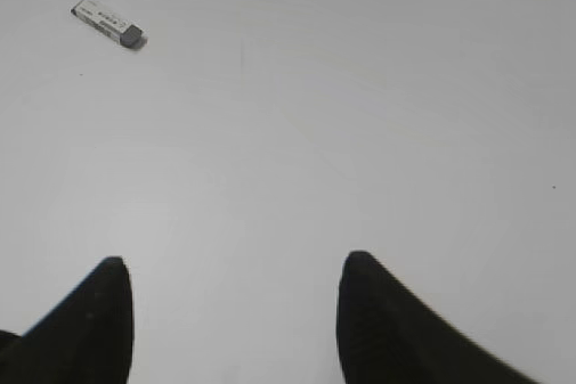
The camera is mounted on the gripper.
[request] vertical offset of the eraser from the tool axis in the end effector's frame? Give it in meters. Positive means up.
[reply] +0.015
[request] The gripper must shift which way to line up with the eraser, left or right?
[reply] left
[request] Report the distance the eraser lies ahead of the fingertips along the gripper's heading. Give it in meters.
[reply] 0.337
